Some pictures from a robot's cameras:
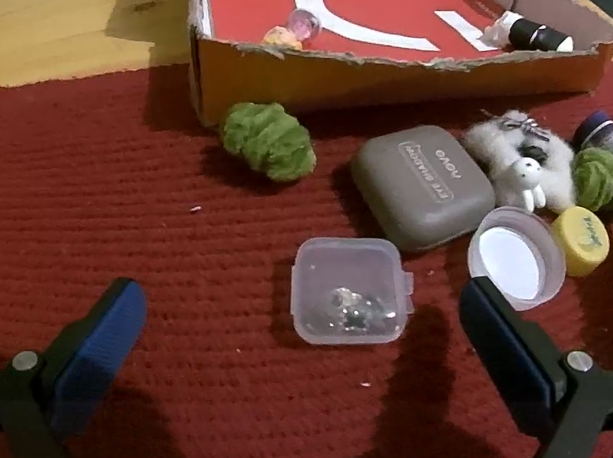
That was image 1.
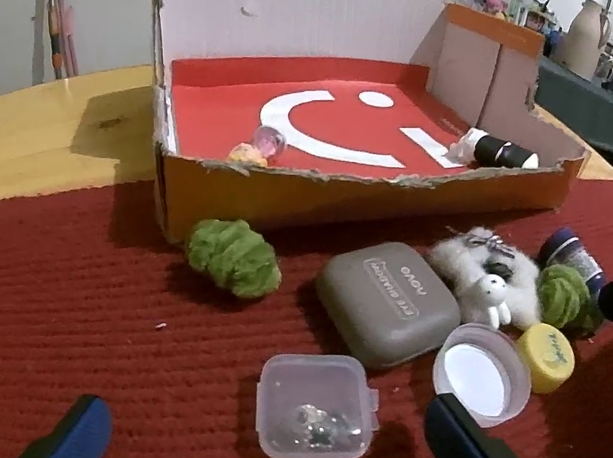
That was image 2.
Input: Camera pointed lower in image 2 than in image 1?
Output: no
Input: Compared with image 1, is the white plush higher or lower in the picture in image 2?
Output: lower
